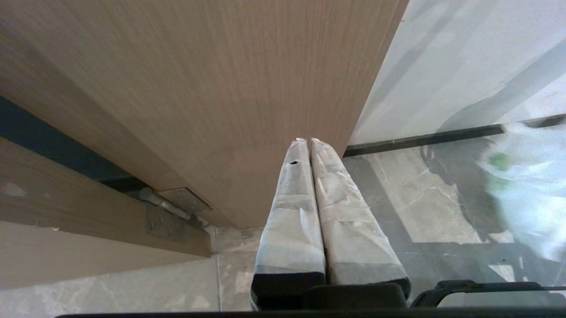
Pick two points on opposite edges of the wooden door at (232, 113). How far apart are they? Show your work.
Physical size ≈ 23.9 cm
Opposite edges: (32, 113), (359, 113)
Size in pixels = 359 − 32 = 327 px
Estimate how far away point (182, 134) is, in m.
0.236
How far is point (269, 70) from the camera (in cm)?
17.1
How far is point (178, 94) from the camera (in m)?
0.183
